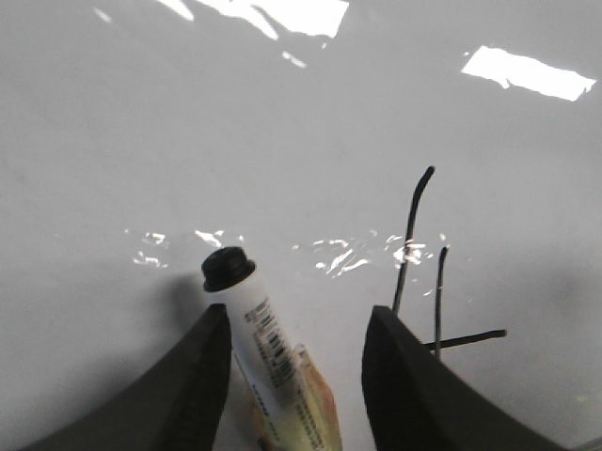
Camera-to-surface at (415,77) range? -> 18.3 cm.
How far would I have to move to get from the marker at (249,311) to the surface at (469,93) in a straight line? -> 13.6 cm.
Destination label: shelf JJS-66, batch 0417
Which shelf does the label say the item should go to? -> It should go to shelf JJS-66.
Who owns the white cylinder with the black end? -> The photo gives no way to tell who owns it.
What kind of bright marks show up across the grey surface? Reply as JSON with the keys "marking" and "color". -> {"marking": "shiny light reflections", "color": "white"}
What's the z-distance of the marker at (249,311) from the camera? -> 12.9 cm.
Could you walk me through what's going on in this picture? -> Two dark gripper fingers reach up from the bottom of the frame over a smooth grey surface with bright reflections. Between them lies a white cylindrical object with a black end and dark markings, next to something orange-tan. Several thin black strips are to the right.
Answer this for the image: the surface at (469,93) closer to the camera than the surface at (48,430)? -> No.
